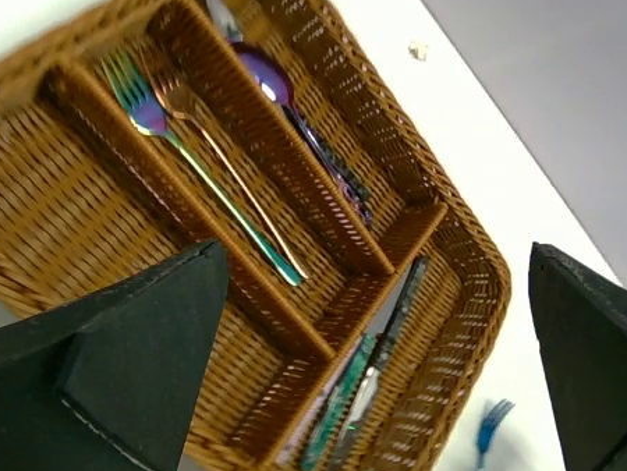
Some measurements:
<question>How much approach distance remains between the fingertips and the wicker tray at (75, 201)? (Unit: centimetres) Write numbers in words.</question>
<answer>Twelve centimetres.</answer>
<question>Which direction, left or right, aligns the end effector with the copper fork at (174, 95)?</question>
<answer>Left.</answer>
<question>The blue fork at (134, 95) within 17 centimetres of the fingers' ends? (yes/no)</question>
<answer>No.</answer>
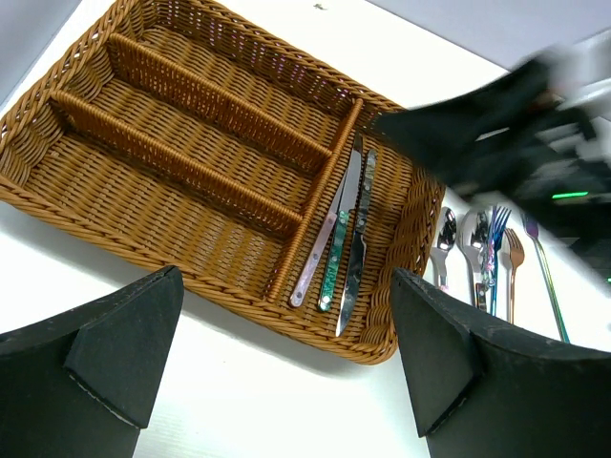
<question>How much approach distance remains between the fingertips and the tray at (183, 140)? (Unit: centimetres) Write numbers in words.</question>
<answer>Twenty-five centimetres.</answer>
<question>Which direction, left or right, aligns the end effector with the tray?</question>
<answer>Left.</answer>
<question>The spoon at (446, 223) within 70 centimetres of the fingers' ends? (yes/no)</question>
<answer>Yes.</answer>
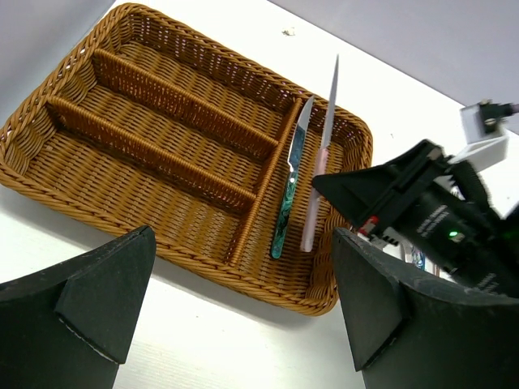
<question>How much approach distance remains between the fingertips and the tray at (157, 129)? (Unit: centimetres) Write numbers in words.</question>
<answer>Twenty-six centimetres.</answer>
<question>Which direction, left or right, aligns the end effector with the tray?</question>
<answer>Left.</answer>
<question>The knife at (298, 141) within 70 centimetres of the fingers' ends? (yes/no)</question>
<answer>Yes.</answer>
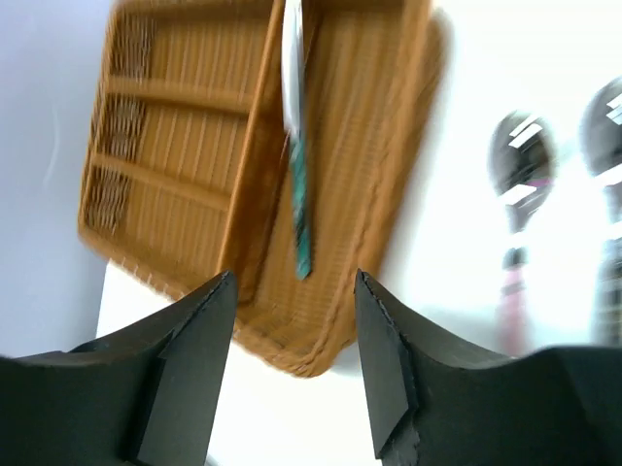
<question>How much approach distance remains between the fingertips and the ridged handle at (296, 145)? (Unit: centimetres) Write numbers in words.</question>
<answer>Seventeen centimetres.</answer>
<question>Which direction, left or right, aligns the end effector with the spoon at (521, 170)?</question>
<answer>Right.</answer>
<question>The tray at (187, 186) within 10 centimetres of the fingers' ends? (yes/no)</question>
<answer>No.</answer>
